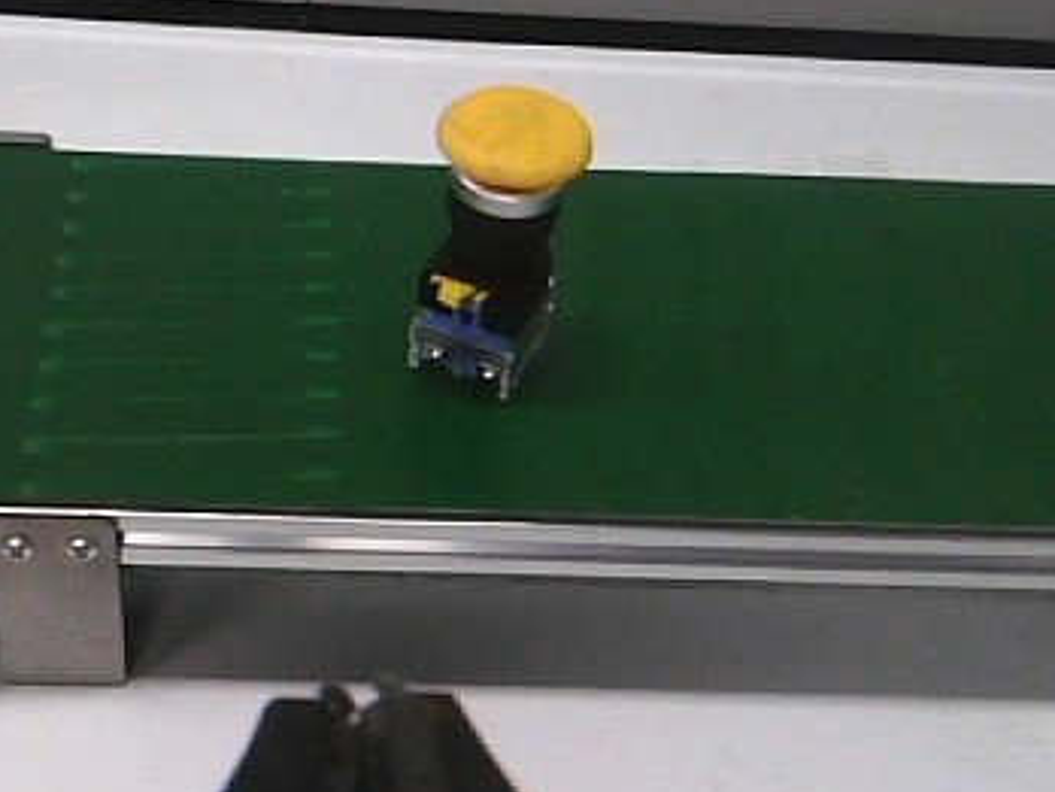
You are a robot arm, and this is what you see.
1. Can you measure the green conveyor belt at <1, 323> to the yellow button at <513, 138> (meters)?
Around 0.149 m.
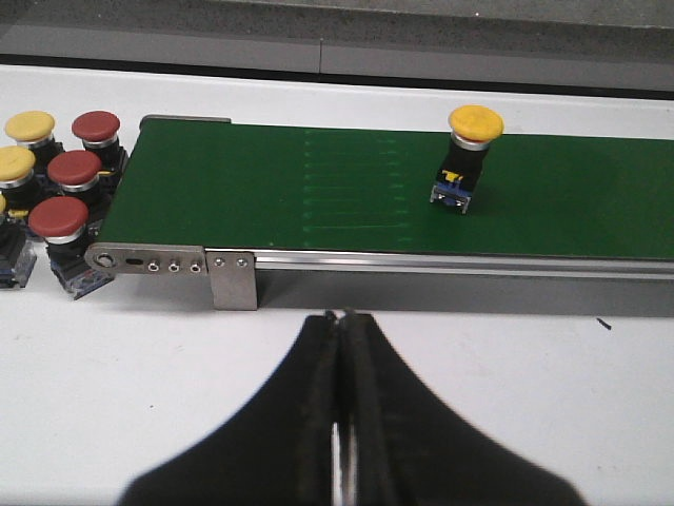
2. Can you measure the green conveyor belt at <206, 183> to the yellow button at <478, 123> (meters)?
Around 0.209 m.
